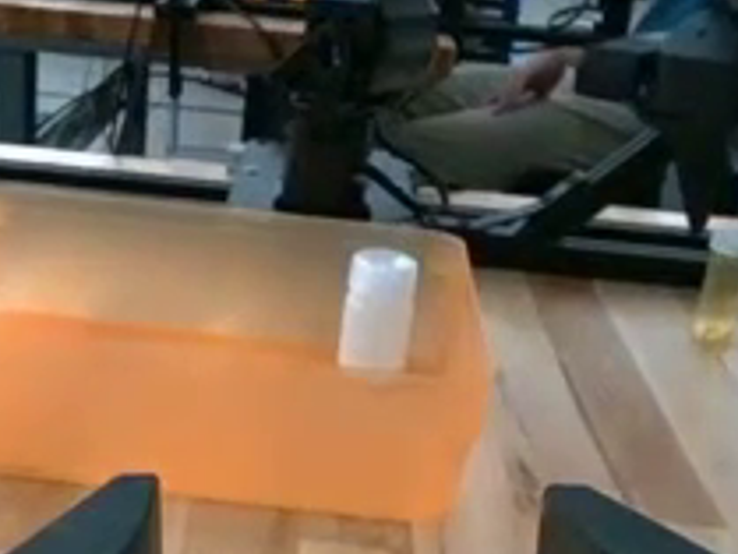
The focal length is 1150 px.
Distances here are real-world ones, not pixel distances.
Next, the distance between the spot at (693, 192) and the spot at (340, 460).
28.6 centimeters
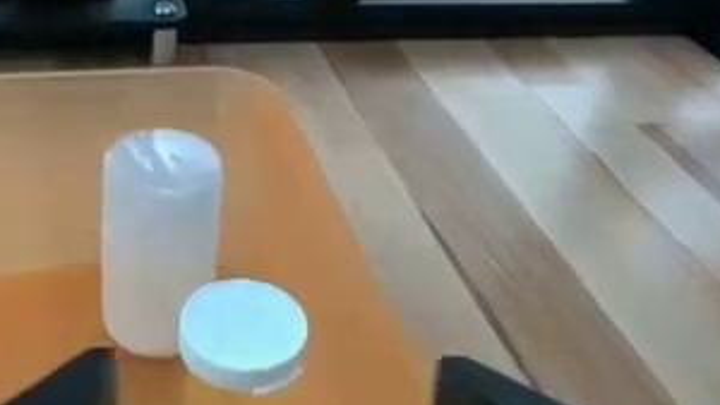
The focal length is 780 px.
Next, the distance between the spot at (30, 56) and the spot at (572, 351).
26.3 centimeters
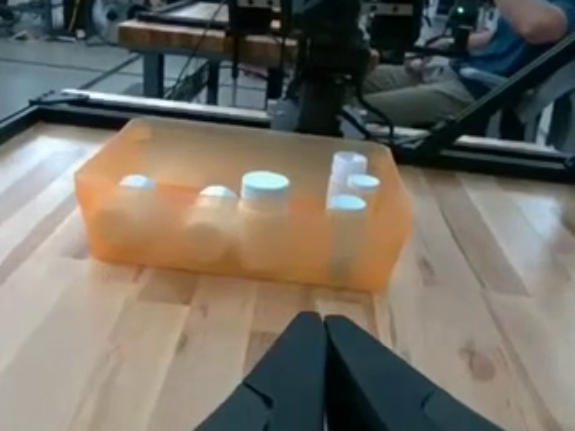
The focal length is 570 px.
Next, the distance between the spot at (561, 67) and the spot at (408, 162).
20.6 centimeters
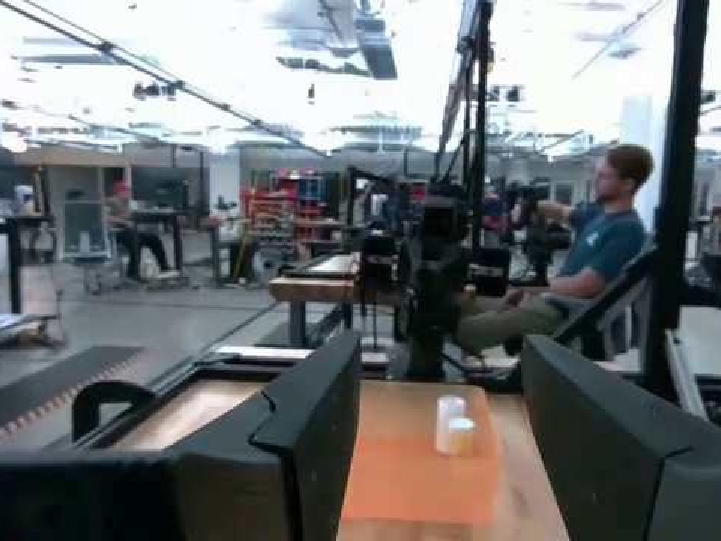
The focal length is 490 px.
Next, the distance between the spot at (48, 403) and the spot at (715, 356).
388.5 centimeters
